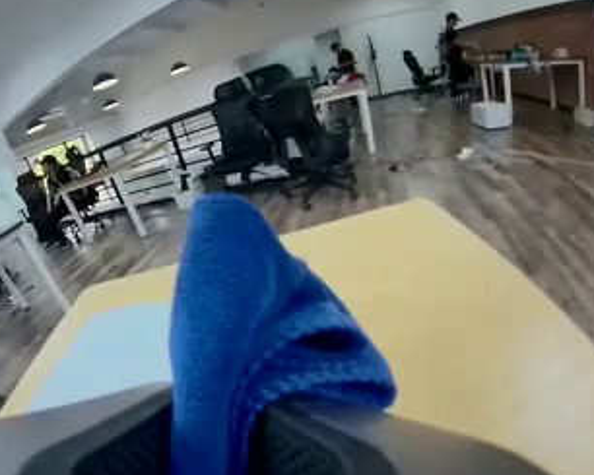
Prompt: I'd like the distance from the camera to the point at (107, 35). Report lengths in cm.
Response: About 247.8 centimetres.

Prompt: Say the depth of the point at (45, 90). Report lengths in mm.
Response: About 2888 millimetres.

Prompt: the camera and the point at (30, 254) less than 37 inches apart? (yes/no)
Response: No.

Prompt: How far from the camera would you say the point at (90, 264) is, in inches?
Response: About 92.6 inches.

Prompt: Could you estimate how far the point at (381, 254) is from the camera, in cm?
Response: About 36.5 centimetres.

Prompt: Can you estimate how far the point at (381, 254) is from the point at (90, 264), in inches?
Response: About 113.4 inches.

